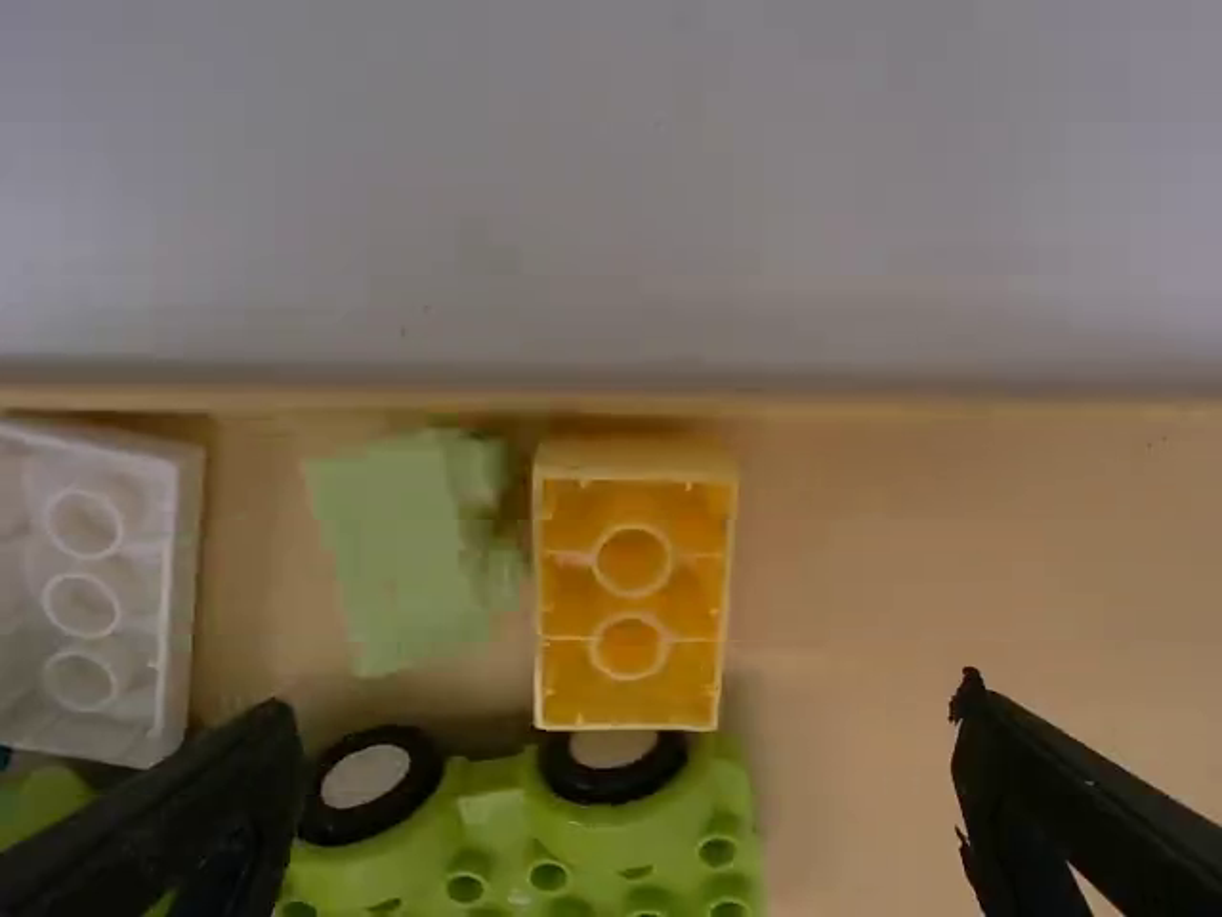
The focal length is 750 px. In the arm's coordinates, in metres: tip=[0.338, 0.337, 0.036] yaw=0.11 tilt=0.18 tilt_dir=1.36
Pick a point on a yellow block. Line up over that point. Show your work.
Yellow block: at (631, 583)
Where the gripper would land: (619, 615)
Error right in the picture ≈ 0.002 m
Error up in the picture ≈ 0.005 m
Picture right, in the arm's axes = (cos(yaw), sin(yaw)) = (cos(0.11), sin(0.11)) = (0.994, 0.110)
Picture up, in the arm's axes = (-sin(yaw), cos(yaw)) = (-0.110, 0.994)
Move = error right × picture right + error up × picture up = 0.002 × (0.994, 0.110) + 0.005 × (-0.110, 0.994) = (0.001, 0.005) m
Target = tip + move = (0.338, 0.337) + (0.001, 0.005) = (0.339, 0.342) m
Length of the move = √(0.001² + 0.005²) = 0.005 m
Lined up to begin with (within 0.02 m)? 0.005 < 0.02, so yes
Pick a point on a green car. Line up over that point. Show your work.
Green car: at (556, 849)
Where the gripper would land: (619, 615)
Error right in the picture ≈ -0.012 m
Error up in the picture ≈ -0.048 m
Picture right, in the arm's axes = (cos(yaw), sin(yaw)) = (cos(0.11), sin(0.11)) = (0.994, 0.110)
Picture up, in the arm's axes = (-sin(yaw), cos(yaw)) = (-0.110, 0.994)
Move = error right × picture right + error up × picture up = -0.012 × (0.994, 0.110) + (-0.048) × (-0.110, 0.994) = (-0.007, -0.049) m
Target = tip + move = (0.338, 0.337) + (-0.007, -0.049) = (0.331, 0.288) m
Length of the move = √((-0.007)² + (-0.049)²) = 0.049 m
Lined up to begin with (within 0.02 m)? 0.049 ≥ 0.02, so no
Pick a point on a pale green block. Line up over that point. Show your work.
Pale green block: at (403, 545)
Where the gripper would land: (619, 615)
Error right in the picture ≈ -0.037 m
Error up in the picture ≈ 0.010 m
Picture right, in the arm's axes = (cos(yaw), sin(yaw)) = (cos(0.11), sin(0.11)) = (0.994, 0.110)
Picture up, in the arm's axes = (-sin(yaw), cos(yaw)) = (-0.110, 0.994)
Move = error right × picture right + error up × picture up = -0.037 × (0.994, 0.110) + 0.010 × (-0.110, 0.994) = (-0.038, 0.006) m
Target = tip + move = (0.338, 0.337) + (-0.038, 0.006) = (0.300, 0.343) m
Length of the move = √((-0.038)² + 0.006²) = 0.038 m
Lined up to begin with (within 0.02 m)? 0.038 ≥ 0.02, so no
